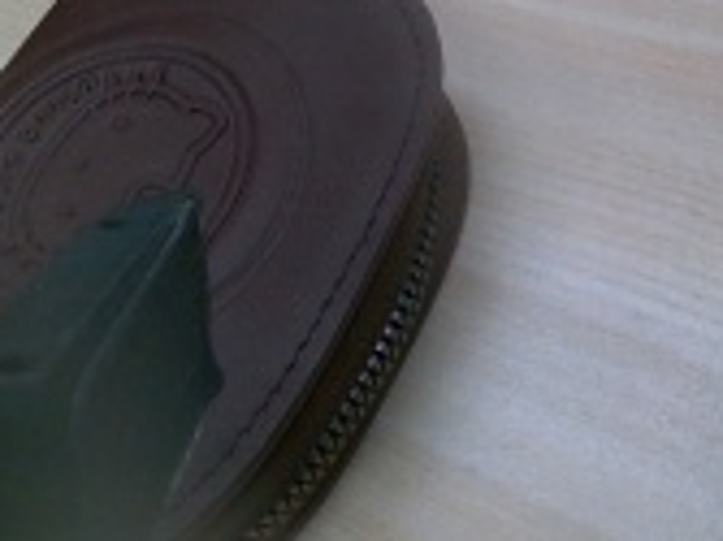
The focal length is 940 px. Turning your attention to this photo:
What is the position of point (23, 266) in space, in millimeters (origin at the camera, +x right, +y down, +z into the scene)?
(-49, -1, 143)

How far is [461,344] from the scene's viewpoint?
0.483 feet

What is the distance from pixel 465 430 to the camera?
0.141m

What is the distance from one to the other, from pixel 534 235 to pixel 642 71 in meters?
0.036

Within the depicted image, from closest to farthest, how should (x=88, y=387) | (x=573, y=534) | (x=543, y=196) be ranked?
(x=88, y=387) < (x=573, y=534) < (x=543, y=196)

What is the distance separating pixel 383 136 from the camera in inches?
5.33

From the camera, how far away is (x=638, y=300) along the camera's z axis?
0.142 metres

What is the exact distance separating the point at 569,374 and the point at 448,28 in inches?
2.82

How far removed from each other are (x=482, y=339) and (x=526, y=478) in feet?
0.073

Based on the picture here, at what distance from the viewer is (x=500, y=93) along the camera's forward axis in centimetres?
16.5

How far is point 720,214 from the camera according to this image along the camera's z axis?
5.64 inches

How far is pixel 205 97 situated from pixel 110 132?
1.6cm

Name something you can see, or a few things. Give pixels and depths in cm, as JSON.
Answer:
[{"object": "pouch", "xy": [179, 127], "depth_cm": 14.7}]

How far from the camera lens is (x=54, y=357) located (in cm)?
6.8

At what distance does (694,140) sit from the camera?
15.0 centimetres

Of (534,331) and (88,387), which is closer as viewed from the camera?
(88,387)

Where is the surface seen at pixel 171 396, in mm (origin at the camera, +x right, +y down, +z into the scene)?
(-17, 11, 86)

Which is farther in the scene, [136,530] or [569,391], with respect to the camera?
[569,391]
